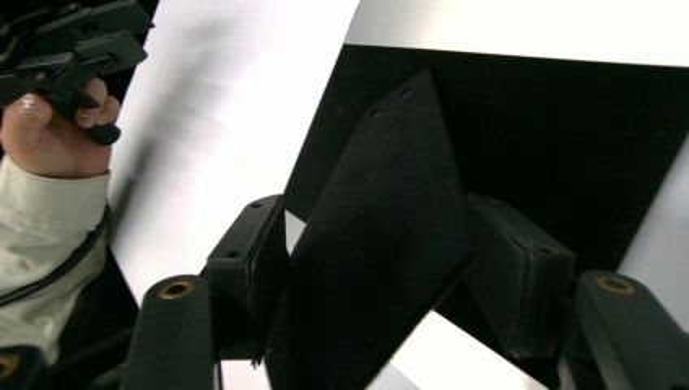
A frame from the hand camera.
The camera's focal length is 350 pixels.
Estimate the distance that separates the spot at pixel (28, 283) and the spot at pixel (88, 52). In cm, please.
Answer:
25.8
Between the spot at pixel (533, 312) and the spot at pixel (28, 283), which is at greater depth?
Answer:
spot at pixel (28, 283)
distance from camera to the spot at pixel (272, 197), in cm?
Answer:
10.0
